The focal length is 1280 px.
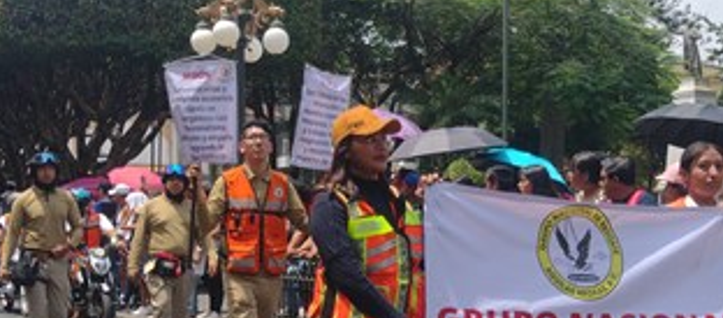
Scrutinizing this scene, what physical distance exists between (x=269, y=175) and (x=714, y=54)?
36190 millimetres

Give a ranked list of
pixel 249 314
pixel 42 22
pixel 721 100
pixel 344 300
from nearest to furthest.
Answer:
pixel 344 300, pixel 249 314, pixel 42 22, pixel 721 100

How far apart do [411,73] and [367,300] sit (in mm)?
30370

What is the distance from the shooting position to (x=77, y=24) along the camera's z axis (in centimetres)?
2903

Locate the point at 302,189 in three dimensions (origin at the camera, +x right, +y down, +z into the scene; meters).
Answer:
(-0.66, 0.34, 14.24)

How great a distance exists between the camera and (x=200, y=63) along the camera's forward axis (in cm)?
1218

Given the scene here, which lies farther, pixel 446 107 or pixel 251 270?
pixel 446 107

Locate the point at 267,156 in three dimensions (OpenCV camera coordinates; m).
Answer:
(-0.58, -0.01, 8.00)

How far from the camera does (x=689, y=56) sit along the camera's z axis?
145 feet

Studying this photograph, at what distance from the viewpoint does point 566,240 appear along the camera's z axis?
17.1 ft

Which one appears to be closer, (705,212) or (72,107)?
(705,212)

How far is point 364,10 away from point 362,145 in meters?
29.3

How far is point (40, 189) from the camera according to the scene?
10.8 metres

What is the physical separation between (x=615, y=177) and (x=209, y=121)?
19.9 feet

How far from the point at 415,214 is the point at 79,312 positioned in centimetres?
985

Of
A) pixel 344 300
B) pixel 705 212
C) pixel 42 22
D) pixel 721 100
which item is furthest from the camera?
pixel 721 100

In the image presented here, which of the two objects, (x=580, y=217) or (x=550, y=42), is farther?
(x=550, y=42)

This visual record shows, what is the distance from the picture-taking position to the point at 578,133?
34.3m

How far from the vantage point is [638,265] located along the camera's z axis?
5400 millimetres

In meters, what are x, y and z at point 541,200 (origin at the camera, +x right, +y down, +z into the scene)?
(0.73, 0.17, 5.17)

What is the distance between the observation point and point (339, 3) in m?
33.7

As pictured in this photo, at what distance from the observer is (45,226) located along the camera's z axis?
10525 millimetres

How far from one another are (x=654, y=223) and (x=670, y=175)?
2.48 meters
